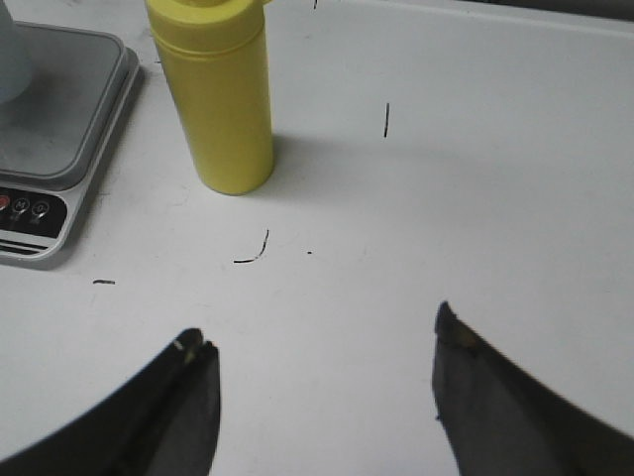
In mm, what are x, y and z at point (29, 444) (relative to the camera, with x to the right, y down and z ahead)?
(-174, 133, 301)

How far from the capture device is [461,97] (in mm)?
444

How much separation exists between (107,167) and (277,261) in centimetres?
16.1

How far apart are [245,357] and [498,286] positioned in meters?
0.189

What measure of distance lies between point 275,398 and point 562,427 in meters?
0.269

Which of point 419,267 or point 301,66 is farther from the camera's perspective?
point 301,66

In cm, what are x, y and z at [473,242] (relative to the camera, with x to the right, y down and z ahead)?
(12.2, 1.2, 37.6)

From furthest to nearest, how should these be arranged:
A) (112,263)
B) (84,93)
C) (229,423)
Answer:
(84,93)
(112,263)
(229,423)

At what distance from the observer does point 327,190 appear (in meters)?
0.393

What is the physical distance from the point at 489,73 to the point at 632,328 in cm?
24.9

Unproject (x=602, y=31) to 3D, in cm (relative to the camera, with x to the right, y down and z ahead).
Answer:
(28.7, -19.4, 48.9)

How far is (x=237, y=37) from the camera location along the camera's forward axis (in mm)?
258

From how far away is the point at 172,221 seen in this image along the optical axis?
375 mm

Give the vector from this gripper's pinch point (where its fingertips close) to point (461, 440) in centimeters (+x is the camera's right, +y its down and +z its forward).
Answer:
(2.6, 1.1, -1.8)

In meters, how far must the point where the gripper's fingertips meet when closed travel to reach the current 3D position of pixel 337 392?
0.219

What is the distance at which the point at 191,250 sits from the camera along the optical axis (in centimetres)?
36.5

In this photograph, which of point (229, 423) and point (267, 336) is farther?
point (267, 336)

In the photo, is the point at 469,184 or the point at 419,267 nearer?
the point at 419,267

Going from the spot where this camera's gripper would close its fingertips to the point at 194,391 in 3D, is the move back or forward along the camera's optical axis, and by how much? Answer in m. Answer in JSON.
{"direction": "back", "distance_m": 0.019}

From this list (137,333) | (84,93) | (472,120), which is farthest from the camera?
(472,120)

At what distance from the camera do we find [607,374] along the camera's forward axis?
0.331 m

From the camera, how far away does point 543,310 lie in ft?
1.152

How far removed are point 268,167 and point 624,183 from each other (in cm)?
29.2

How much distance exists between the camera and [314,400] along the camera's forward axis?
0.318 metres

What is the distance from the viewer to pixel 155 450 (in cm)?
7.8

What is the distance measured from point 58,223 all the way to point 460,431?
328 mm

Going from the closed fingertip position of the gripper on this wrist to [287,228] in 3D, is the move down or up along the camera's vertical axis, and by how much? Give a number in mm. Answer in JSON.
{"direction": "up", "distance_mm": 30}
